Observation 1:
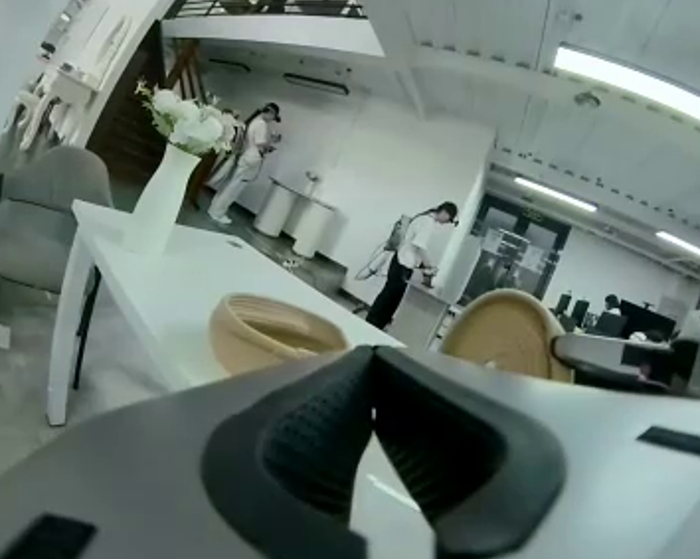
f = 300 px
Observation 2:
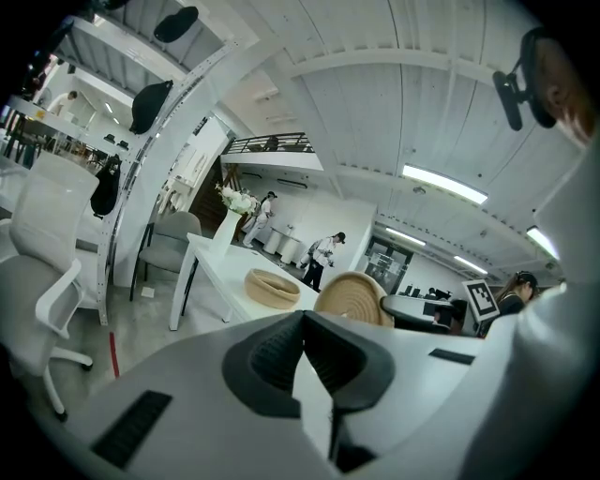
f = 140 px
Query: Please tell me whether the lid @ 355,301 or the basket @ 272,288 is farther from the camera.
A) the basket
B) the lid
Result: A
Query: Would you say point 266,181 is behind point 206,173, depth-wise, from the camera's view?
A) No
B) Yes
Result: B
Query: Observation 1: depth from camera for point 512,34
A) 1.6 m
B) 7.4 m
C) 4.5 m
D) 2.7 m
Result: A
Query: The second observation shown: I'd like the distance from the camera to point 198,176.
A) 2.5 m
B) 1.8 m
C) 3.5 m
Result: A
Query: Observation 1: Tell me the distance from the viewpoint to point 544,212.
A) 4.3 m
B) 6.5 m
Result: A
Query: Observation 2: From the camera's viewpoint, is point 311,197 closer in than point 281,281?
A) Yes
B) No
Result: B
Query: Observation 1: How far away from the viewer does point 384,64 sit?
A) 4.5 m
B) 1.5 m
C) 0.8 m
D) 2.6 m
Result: D
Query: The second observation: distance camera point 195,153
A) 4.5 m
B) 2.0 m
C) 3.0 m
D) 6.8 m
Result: C
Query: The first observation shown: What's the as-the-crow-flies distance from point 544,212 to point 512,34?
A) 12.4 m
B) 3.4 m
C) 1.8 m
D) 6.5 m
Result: B
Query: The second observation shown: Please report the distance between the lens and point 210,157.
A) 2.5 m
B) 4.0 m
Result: A
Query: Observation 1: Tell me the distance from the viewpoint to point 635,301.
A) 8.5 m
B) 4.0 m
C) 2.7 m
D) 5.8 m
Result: B
